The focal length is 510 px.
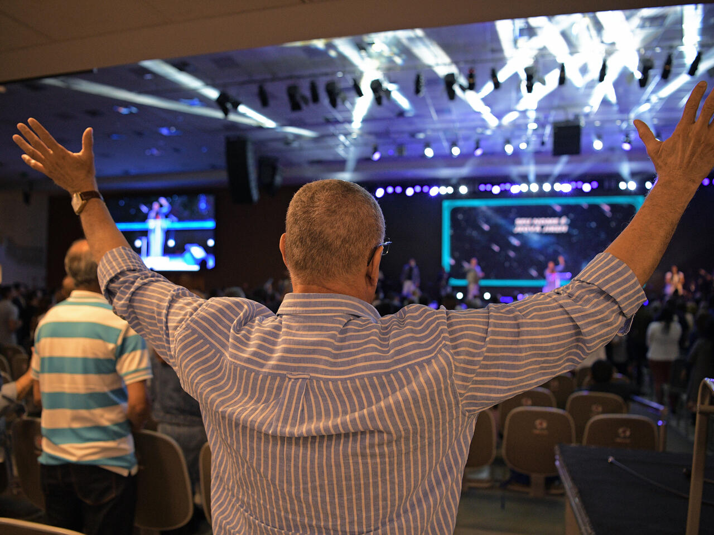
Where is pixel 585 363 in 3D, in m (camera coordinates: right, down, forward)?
(2.56, 1.07, 5.67)

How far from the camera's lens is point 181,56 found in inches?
118

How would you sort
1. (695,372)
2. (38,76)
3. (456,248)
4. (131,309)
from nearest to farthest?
1. (131,309)
2. (38,76)
3. (695,372)
4. (456,248)

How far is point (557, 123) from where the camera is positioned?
9.09m

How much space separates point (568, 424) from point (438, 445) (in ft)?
9.21

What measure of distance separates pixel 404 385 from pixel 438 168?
1238 cm

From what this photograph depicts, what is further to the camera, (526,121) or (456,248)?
(456,248)

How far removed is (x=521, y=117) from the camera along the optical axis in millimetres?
9648

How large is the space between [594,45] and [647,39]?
2.08ft

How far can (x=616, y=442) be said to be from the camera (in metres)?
3.10

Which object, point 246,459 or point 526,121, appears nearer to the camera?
point 246,459

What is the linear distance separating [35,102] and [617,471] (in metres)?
10.1

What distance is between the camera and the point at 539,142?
11180 millimetres

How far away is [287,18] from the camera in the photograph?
2566 mm

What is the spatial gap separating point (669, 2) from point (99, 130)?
415 inches

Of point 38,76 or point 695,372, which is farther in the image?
point 695,372

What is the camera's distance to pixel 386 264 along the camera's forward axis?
14.6m

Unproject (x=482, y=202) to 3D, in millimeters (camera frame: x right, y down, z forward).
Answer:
(3425, -1769, 13805)

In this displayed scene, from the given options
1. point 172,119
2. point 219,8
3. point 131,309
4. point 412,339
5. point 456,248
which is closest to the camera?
point 412,339

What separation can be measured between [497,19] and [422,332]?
225 centimetres

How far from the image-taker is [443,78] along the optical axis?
7848mm

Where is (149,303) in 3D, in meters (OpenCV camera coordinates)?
(-0.42, 0.07, 1.03)

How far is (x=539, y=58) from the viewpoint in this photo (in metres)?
7.16
